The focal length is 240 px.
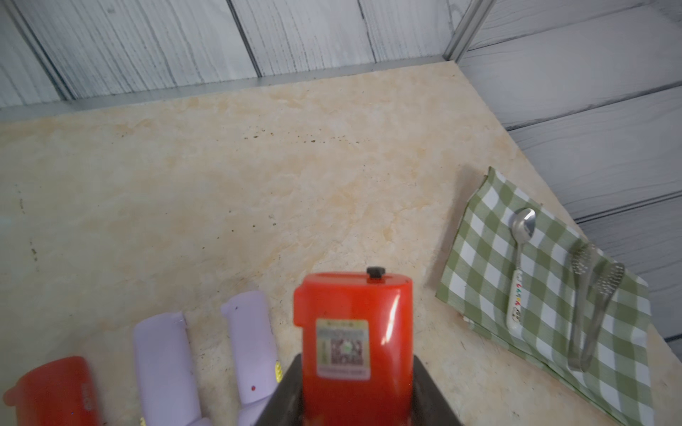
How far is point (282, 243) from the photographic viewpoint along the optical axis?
10.98 inches

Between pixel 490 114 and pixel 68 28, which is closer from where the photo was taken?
pixel 68 28

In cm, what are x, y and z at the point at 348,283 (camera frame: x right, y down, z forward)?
(0.0, 1.5, 6.7)

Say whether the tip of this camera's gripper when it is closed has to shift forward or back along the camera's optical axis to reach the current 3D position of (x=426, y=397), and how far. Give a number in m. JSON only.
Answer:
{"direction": "back", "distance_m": 0.024}

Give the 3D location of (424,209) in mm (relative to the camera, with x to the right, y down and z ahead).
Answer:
(110, -21, 347)

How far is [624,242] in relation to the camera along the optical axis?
407 mm

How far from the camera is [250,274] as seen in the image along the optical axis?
0.26m

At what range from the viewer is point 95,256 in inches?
9.01

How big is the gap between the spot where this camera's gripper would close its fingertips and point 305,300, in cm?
4.2

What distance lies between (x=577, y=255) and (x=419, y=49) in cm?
42.8

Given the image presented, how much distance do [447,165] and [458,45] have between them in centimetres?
27.5

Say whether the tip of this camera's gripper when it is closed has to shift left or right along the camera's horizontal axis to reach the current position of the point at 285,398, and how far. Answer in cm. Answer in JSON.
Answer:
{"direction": "left", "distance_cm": 1.9}

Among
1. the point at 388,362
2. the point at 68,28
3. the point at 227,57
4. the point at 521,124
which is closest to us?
the point at 388,362

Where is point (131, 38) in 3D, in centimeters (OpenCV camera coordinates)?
(-24.5, -19.7, 26.7)

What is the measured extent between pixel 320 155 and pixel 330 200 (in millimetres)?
68

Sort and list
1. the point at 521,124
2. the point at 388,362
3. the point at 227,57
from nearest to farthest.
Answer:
the point at 388,362, the point at 227,57, the point at 521,124

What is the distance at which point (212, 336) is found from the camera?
23.0cm

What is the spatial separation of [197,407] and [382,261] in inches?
8.67

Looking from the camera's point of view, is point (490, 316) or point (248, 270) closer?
point (248, 270)

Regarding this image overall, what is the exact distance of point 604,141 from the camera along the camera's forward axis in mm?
390

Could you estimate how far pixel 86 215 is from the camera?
23.9 centimetres

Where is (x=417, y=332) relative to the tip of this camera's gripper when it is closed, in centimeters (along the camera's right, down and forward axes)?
(8.0, 6.7, 18.5)

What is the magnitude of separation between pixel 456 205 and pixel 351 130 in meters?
0.19

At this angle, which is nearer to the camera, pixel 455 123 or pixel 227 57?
pixel 227 57

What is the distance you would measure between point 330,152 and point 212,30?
201mm

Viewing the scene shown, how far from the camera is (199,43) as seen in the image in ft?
0.99

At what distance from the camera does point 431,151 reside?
1.299 feet
